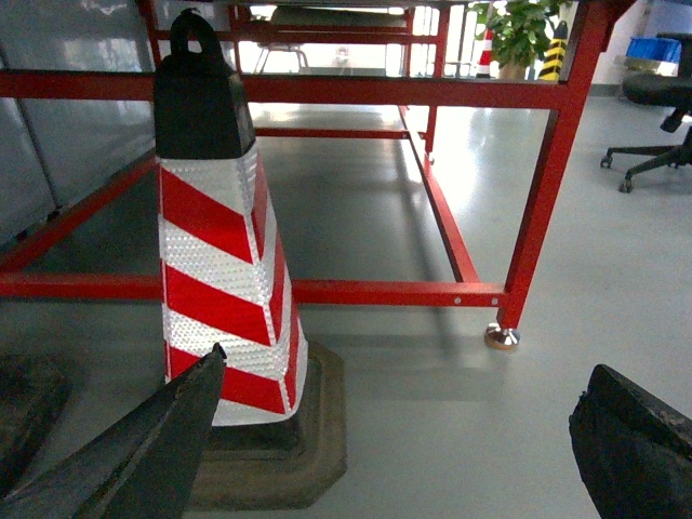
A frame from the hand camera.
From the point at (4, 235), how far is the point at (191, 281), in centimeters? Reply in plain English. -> From the point at (4, 235) to the point at (191, 281) it is 96.4 cm.
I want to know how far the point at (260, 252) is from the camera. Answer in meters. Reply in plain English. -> The depth of the point at (260, 252) is 0.570 m.
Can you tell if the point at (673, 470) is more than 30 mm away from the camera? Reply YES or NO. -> YES
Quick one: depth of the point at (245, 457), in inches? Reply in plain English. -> From the viewpoint of this photo, the point at (245, 457) is 27.6 in away.
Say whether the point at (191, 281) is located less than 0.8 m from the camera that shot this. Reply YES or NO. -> YES
